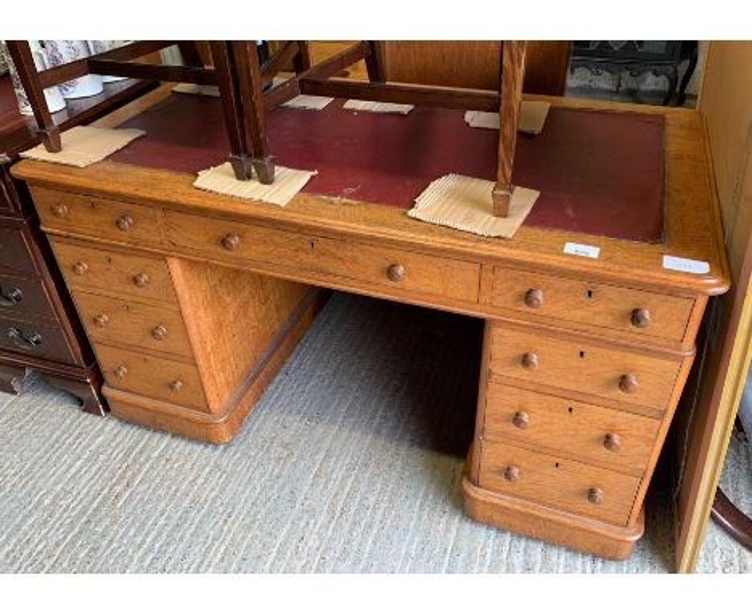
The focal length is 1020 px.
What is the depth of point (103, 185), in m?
2.195
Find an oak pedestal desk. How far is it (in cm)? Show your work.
Location: (333, 233)
Edges: (44, 229), (694, 330)
Apparent size = sqrt((694 - 44)**2 + (330 - 229)**2) = 658 px
Real size ~ 141.0 cm
Distance = focal length * real size / apparent size = 1020 * 141.0 / 658 = 218.6 cm
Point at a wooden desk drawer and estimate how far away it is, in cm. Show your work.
Location: (328, 256)
Edges: (167, 227), (476, 285)
Apparent size = sqrt((476 - 167)**2 + (285 - 227)**2) = 314 px
Real size ~ 64.8 cm
Distance = focal length * real size / apparent size = 1020 * 64.8 / 314 = 210.5 cm
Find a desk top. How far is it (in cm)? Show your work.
Location: (410, 233)
Edges: (15, 171), (719, 219)
Apparent size = sqrt((719 - 15)**2 + (219 - 171)**2) = 706 px
Real size ~ 140.8 cm
Distance = focal length * real size / apparent size = 1020 * 140.8 / 706 = 203.4 cm
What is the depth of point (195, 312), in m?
2.445
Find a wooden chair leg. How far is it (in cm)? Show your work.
Location: (508, 121)
Edges: (500, 216), (514, 40)
Apparent size = sqrt((514 - 500)**2 + (216 - 40)**2) = 177 px
Real size ~ 32.8 cm
Distance = focal length * real size / apparent size = 1020 * 32.8 / 177 = 189.0 cm
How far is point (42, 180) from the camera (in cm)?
226.4
